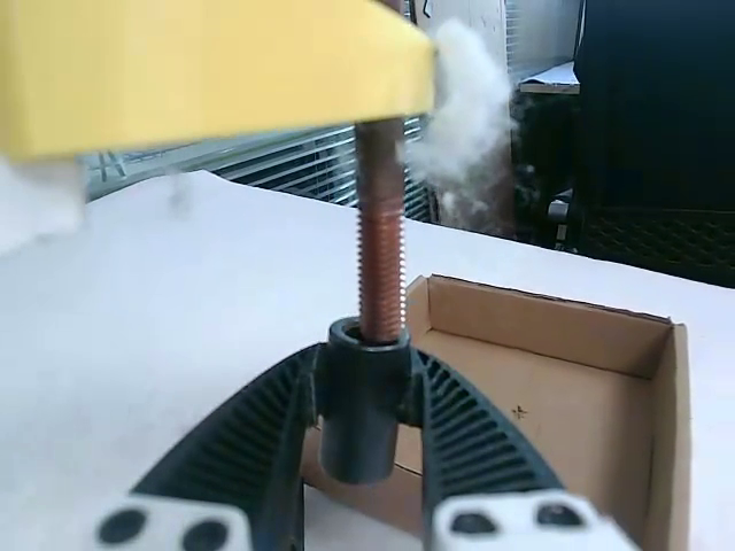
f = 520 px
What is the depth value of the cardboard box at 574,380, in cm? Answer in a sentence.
It's roughly 29.6 centimeters from the lens.

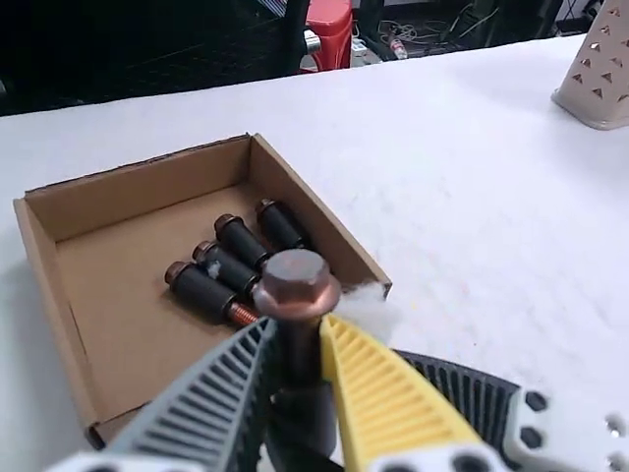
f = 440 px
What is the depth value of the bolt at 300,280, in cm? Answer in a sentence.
It's roughly 11.0 centimeters from the lens.

